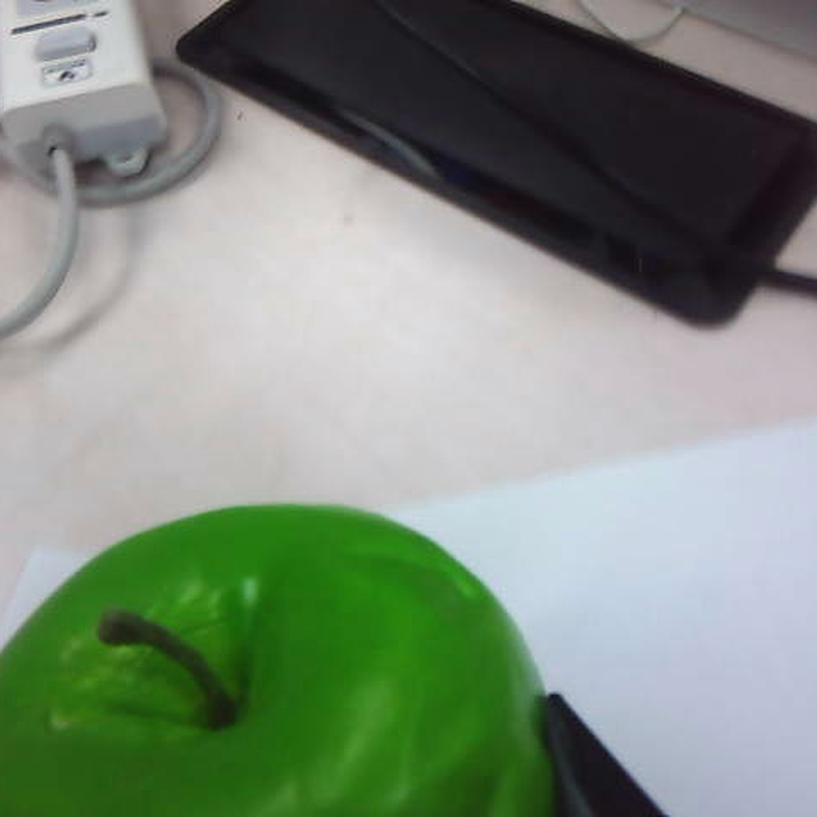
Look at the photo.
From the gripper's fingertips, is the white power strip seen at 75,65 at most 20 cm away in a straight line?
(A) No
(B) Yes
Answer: A
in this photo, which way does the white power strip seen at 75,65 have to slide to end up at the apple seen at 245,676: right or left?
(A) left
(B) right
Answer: B
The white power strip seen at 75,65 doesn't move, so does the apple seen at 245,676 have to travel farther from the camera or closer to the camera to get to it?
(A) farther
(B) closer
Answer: A
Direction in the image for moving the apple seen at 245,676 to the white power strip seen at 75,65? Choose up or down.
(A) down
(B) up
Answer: B
